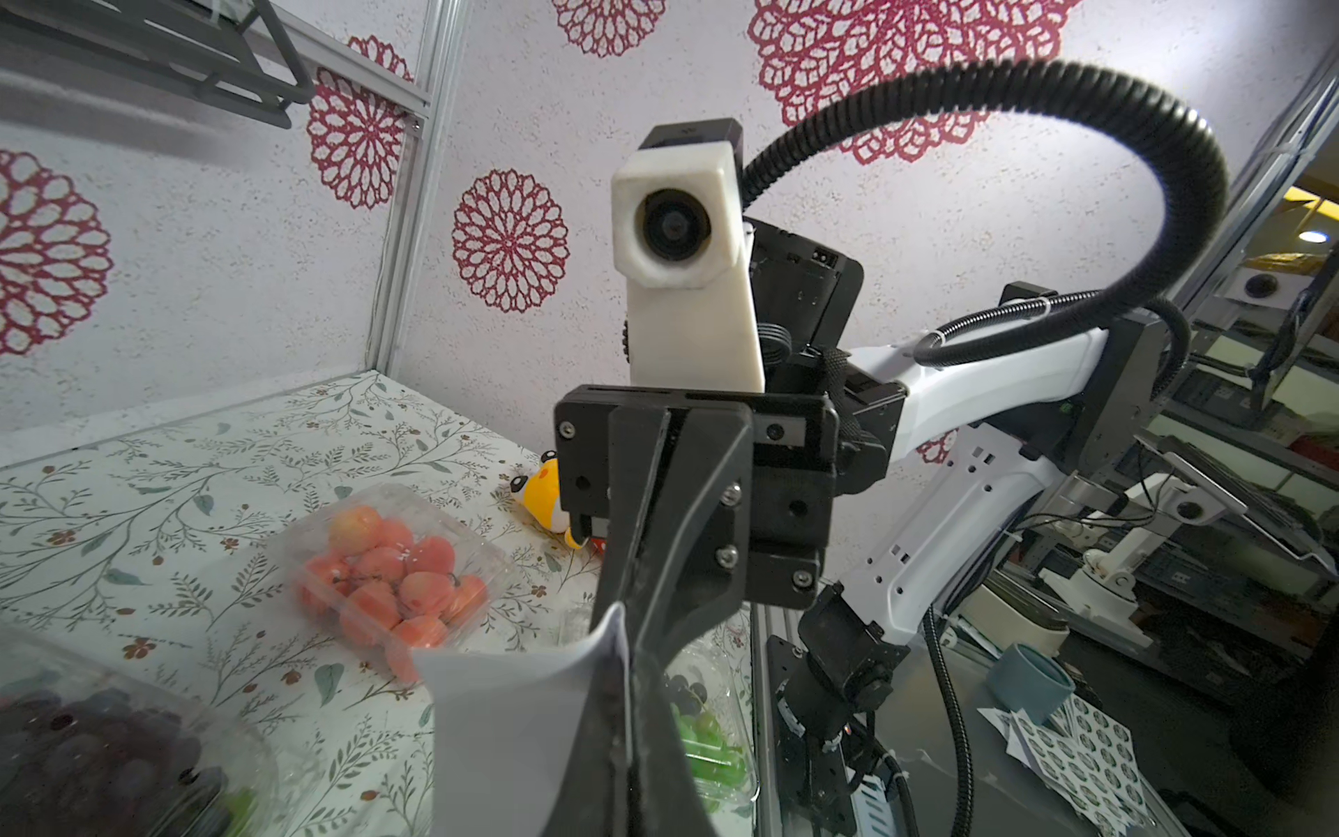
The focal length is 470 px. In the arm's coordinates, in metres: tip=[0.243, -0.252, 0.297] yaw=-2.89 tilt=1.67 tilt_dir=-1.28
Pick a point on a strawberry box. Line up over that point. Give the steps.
Strawberry box: pixel (391, 572)
Where the gripper would land: below the image
Error right in the image ≈ -0.136 m
Error up in the image ≈ 0.258 m
Image right, in the arm's axes = (cos(yaw), sin(yaw)) = (cos(-2.89), sin(-2.89)) = (-0.969, -0.249)
Image up, in the arm's axes = (-sin(yaw), cos(yaw)) = (0.249, -0.969)
Move = error right · image right + error up · image up = -0.136 · (-0.969, -0.249) + 0.258 · (0.249, -0.969) = (0.196, -0.216) m
Target = tip + move = (0.243, -0.252) + (0.196, -0.216) = (0.439, -0.468) m
Distance to move = √(0.196² + (-0.216)²) = 0.292 m
Lined up before the move (within 0.02 m)? 0.292 ≥ 0.02, so no
